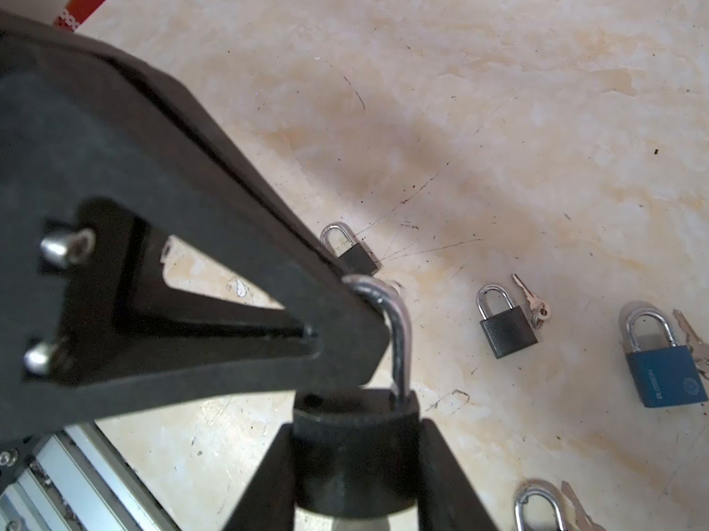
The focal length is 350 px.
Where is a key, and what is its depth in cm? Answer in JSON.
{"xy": [708, 360], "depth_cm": 24.6}
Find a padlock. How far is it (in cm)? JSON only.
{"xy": [507, 327], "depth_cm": 26.3}
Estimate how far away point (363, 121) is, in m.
0.353
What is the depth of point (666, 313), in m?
0.261
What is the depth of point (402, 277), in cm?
29.9
